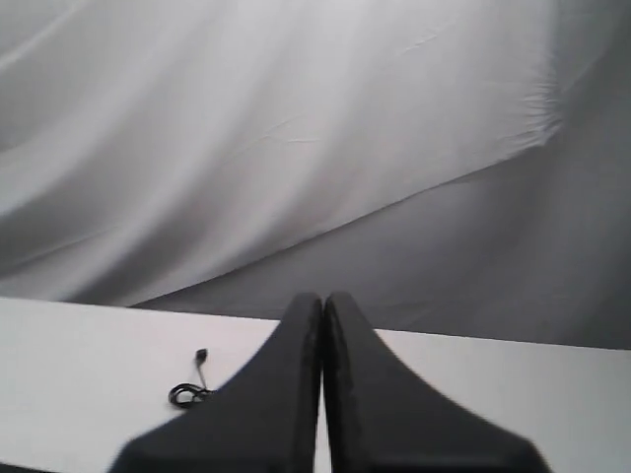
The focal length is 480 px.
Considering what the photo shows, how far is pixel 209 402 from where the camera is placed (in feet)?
0.225

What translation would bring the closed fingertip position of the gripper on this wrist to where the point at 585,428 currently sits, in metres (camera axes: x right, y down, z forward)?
(0.274, 0.183, 0.380)

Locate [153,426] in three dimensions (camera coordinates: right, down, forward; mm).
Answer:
(-180, 234, 545)

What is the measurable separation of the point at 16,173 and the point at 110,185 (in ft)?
0.696

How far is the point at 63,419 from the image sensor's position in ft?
1.859

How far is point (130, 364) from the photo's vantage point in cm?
65.6

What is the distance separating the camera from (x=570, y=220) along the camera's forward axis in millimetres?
845

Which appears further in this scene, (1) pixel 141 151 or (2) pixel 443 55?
(1) pixel 141 151

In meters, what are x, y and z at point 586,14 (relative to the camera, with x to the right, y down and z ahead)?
(0.412, -0.306, 0.744)

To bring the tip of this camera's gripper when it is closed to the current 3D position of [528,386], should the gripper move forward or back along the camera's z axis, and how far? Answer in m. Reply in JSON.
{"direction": "forward", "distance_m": 0.445}

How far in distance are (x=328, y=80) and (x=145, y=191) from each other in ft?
1.416

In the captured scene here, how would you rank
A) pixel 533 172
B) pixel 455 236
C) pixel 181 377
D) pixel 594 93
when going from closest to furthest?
pixel 181 377 < pixel 594 93 < pixel 533 172 < pixel 455 236

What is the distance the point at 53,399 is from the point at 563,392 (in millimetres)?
602

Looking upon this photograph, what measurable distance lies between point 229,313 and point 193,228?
0.699ft

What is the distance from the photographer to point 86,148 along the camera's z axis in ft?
3.154

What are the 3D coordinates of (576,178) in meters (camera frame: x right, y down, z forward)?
(0.438, -0.062, 0.822)

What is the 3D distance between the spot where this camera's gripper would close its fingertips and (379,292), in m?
0.883

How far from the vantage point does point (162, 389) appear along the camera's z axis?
602mm

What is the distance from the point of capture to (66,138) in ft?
3.181

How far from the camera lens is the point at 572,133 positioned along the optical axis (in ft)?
2.628

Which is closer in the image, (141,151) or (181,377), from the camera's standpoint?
(181,377)

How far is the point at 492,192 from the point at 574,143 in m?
0.148

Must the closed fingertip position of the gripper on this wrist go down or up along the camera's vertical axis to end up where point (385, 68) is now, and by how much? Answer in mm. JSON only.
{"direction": "up", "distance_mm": 283}

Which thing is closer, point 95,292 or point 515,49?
point 515,49

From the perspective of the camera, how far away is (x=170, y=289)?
3.511 feet

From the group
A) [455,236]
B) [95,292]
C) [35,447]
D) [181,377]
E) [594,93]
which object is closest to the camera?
[35,447]

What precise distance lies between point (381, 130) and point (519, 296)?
1.332ft
